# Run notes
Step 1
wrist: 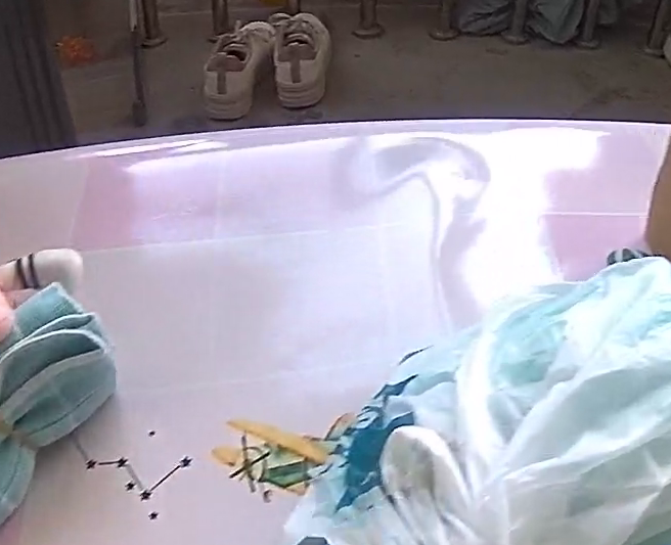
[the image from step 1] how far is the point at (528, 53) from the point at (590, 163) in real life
Straight line: 1.052m.

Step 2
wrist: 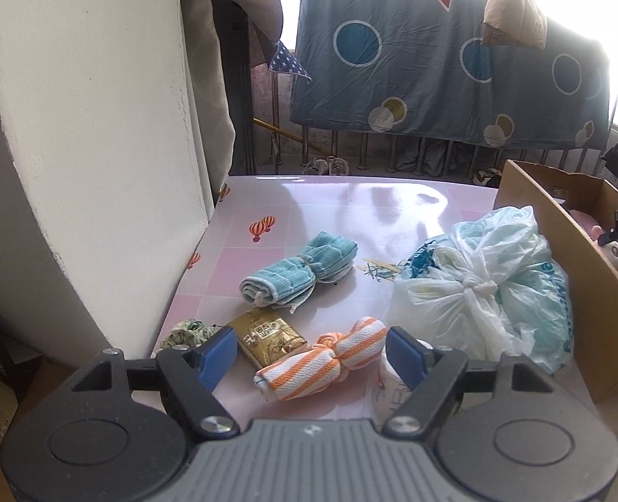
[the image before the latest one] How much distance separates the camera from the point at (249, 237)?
That's 0.455m.

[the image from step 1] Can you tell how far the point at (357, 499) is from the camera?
Its depth is about 0.282m.

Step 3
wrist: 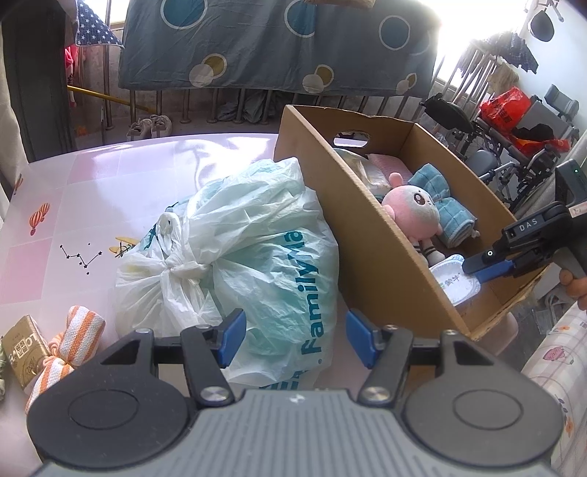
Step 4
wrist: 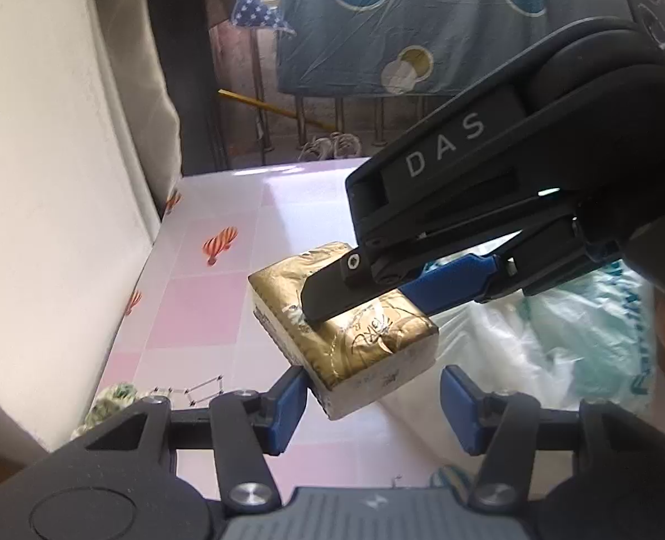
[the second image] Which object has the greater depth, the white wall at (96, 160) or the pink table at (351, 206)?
The pink table is further.

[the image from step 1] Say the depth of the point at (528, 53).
About 1.459m.

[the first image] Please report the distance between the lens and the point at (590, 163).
About 0.494m from the camera.

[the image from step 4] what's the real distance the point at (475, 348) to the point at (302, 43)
The distance is about 1.331m.

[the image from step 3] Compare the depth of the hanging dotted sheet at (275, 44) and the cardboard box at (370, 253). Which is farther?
The hanging dotted sheet is more distant.

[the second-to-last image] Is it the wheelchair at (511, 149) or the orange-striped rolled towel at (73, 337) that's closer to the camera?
That's the orange-striped rolled towel.

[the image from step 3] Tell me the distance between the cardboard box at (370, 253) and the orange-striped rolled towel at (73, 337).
Somewhere around 0.287m.

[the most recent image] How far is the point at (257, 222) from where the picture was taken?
It's about 0.489m away.

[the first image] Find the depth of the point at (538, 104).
Looks like 1.330m.

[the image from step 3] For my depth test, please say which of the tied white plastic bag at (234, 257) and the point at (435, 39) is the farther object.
The point at (435, 39) is further away.

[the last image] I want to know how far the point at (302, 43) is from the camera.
About 1.266m.

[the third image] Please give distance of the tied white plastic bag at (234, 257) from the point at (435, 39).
Straight line: 1.820m.

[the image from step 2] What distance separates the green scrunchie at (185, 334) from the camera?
I'd say 0.303m.

